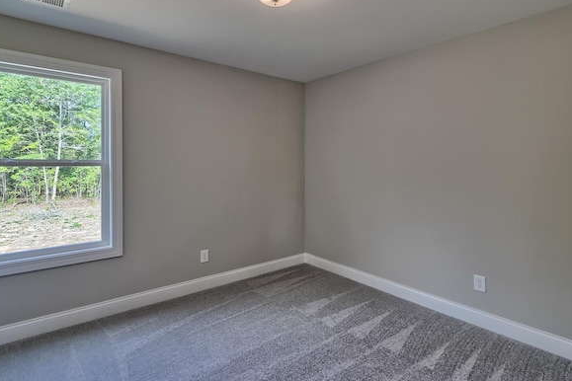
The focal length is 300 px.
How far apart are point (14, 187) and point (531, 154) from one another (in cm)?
394

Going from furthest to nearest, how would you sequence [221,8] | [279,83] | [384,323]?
[279,83]
[384,323]
[221,8]

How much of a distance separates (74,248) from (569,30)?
13.4ft

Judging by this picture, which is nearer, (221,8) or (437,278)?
(221,8)

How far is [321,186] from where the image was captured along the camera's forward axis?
12.8ft

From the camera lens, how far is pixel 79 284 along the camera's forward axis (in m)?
2.47

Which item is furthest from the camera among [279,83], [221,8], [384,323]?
[279,83]

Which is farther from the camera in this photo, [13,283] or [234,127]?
[234,127]

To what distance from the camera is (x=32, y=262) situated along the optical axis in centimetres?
226

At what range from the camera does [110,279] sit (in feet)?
8.60

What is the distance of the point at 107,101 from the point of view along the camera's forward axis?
2.58 meters

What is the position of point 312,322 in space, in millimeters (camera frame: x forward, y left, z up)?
(2570, -227, -1135)

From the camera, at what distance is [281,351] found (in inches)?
84.7

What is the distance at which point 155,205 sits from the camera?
2.85 m

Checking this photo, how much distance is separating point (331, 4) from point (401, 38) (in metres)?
0.89

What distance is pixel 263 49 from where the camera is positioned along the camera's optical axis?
283cm

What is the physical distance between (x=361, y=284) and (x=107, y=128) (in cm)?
303

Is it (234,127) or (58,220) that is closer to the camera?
(58,220)

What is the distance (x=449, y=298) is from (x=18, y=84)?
401 cm

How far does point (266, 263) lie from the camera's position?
374 centimetres

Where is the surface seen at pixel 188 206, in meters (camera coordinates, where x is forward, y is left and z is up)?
(3.06, 1.02, -0.17)

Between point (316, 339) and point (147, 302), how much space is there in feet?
5.40

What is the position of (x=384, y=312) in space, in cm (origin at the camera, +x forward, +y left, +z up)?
(275, -90, -111)
